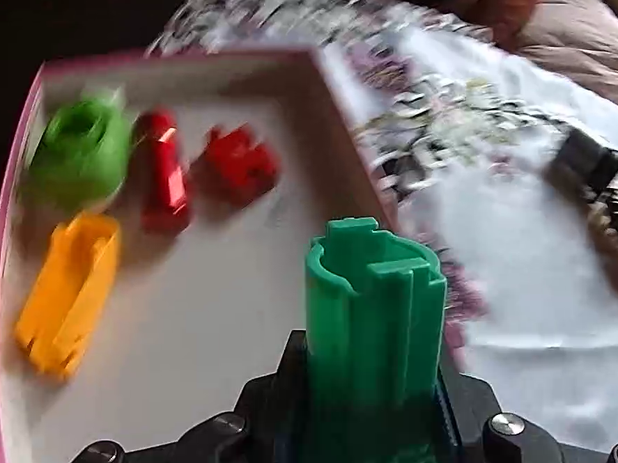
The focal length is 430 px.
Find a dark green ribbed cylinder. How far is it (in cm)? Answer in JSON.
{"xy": [372, 321], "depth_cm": 7.7}
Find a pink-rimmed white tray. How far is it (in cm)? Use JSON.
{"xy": [166, 333], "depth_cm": 16.5}
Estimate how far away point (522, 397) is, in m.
0.20
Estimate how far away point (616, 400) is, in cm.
22.0
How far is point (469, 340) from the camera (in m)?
0.21
